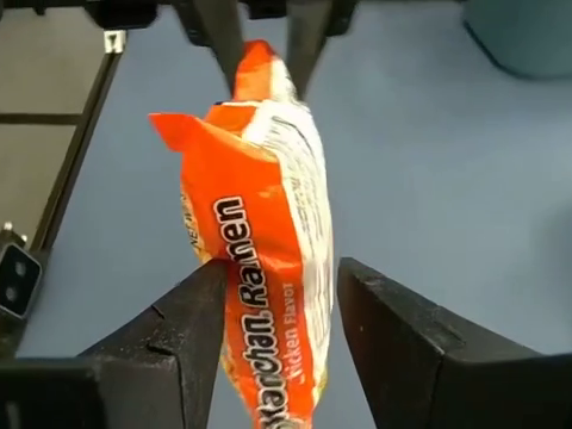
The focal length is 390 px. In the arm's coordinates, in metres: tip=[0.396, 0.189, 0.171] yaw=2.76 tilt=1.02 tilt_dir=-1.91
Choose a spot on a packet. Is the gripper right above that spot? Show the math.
Packet: pixel (254, 186)
Where the gripper would land: (293, 281)
Gap right in the image ≈ -0.009 m
Gap up in the image ≈ 0.012 m
Image right, in the arm's axes = (cos(yaw), sin(yaw)) = (cos(2.76), sin(2.76)) = (-0.928, 0.372)
Image up, in the arm's axes = (-sin(yaw), cos(yaw)) = (-0.372, -0.928)
Move = gap right * image right + gap up * image up = -0.009 * (-0.928, 0.372) + 0.012 * (-0.372, -0.928) = (0.004, -0.014) m
Goal = tip + move = (0.396, 0.189) + (0.004, -0.014) = (0.400, 0.175) m
Distance to move = sqrt(0.004^2 + (-0.014)^2) = 0.015 m
Lined up (within 0.02 m)? 0.015 < 0.02, so yes
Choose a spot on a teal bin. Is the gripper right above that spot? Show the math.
Teal bin: pixel (546, 37)
Where the gripper would land: (293, 281)
Gap right in the image ≈ 0.268 m
Gap up in the image ≈ 0.322 m
Image right, in the arm's axes = (cos(yaw), sin(yaw)) = (cos(2.76), sin(2.76)) = (-0.928, 0.372)
Image up, in the arm's axes = (-sin(yaw), cos(yaw)) = (-0.372, -0.928)
Move = gap right * image right + gap up * image up = 0.268 * (-0.928, 0.372) + 0.322 * (-0.372, -0.928) = (-0.368, -0.199) m
Goal = tip + move = (0.396, 0.189) + (-0.368, -0.199) = (0.028, -0.010) m
Distance to move = sqrt((-0.368)^2 + (-0.199)^2) = 0.418 m
Lined up (within 0.02 m)? 0.418 >= 0.02, so no
